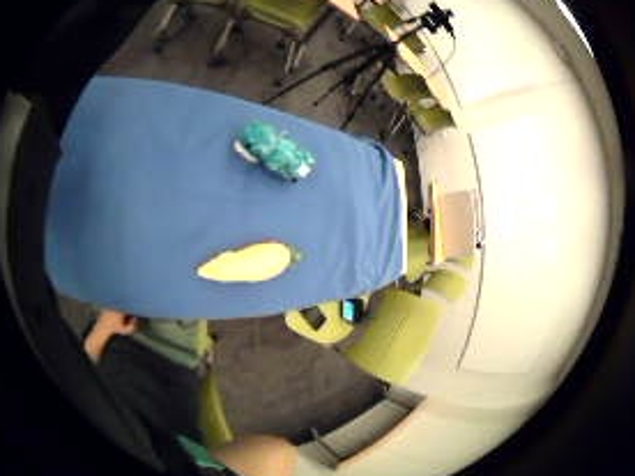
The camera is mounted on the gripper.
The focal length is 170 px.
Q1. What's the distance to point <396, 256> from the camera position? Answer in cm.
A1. Around 58.5 cm.

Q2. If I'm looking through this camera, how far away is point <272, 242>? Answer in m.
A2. Maybe 0.325 m.

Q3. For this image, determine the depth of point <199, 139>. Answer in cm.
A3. Close to 23.5 cm.

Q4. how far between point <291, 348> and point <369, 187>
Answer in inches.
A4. Best guess: 57.5 in.

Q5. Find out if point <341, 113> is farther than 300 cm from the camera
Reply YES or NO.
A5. NO

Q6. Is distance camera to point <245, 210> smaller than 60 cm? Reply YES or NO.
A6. YES

